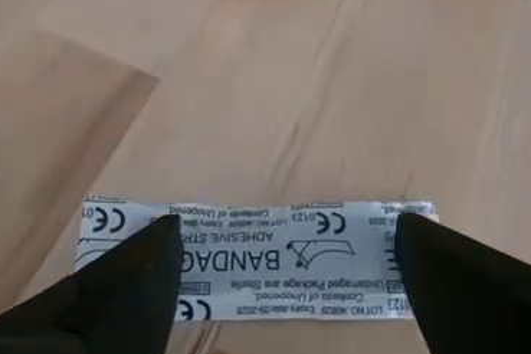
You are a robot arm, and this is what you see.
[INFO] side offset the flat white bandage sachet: 0.01 m left
